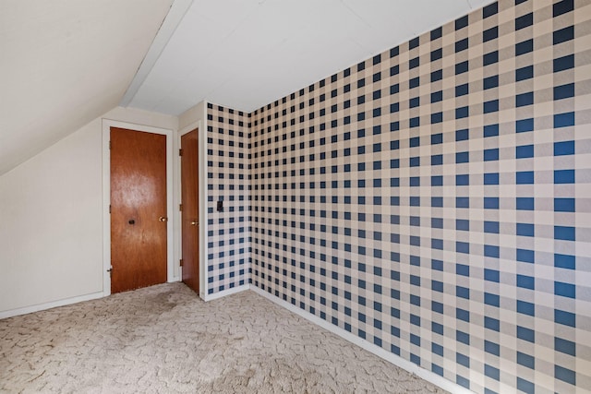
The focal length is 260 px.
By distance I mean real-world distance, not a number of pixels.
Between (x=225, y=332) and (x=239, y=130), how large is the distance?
2348mm

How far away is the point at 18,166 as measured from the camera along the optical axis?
2.71m

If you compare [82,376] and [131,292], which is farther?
[131,292]

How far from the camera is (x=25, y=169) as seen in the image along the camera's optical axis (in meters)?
2.74

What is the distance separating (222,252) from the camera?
3.21m

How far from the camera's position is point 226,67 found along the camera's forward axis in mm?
2293

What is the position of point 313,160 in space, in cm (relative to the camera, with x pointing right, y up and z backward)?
(18, 37, -260)

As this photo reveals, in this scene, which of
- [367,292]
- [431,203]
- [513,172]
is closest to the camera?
[513,172]

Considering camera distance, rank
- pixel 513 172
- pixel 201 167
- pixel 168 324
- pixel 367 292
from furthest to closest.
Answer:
pixel 201 167 > pixel 168 324 > pixel 367 292 > pixel 513 172

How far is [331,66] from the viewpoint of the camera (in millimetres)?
2279

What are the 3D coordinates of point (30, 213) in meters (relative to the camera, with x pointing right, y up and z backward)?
(-2.84, -0.18, -2.78)

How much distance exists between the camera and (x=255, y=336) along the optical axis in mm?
2357

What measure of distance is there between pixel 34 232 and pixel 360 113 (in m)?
3.59

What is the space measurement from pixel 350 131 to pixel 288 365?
1946mm

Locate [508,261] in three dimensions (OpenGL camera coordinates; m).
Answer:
(1.23, -0.37, -1.50)

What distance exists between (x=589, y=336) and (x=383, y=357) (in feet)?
3.97

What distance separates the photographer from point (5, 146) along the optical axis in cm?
176

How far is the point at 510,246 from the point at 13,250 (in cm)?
435

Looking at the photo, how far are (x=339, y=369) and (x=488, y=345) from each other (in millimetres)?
985

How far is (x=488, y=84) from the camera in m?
1.56

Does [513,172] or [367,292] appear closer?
[513,172]

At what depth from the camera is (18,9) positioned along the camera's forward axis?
727 mm

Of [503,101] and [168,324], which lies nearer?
[503,101]
